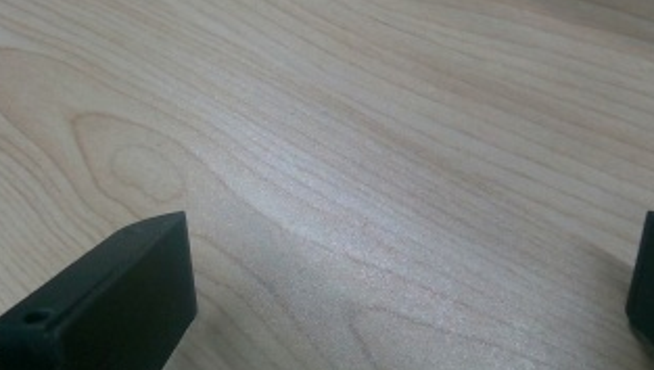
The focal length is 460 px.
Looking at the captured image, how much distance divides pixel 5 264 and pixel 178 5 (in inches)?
3.32

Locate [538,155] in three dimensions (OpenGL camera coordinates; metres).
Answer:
(0.048, 0.007, -0.099)

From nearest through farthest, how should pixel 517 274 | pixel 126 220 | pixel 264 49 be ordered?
pixel 517 274 < pixel 126 220 < pixel 264 49

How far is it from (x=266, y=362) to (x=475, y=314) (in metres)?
0.041

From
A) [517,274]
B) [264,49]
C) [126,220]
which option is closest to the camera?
[517,274]

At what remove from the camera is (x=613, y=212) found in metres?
0.089

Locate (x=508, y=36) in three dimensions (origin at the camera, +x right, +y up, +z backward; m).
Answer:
(0.048, 0.039, -0.117)

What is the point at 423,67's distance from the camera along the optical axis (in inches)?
4.58

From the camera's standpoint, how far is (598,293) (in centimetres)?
8.2

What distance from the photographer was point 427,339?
84 millimetres

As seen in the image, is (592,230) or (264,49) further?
(264,49)

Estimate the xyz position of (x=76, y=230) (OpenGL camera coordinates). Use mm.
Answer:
(-57, -11, -109)

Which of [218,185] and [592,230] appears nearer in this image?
[592,230]

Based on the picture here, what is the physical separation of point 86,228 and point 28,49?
0.069 m

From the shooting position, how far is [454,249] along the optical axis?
9.1cm

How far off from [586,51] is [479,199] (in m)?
0.052

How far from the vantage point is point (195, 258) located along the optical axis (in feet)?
0.328

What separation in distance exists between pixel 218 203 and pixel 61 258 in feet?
0.118

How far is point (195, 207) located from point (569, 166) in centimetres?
8.4

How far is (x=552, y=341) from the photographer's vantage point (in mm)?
80

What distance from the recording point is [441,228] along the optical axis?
0.309 ft

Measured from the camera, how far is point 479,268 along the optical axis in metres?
0.089

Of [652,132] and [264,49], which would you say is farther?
[264,49]
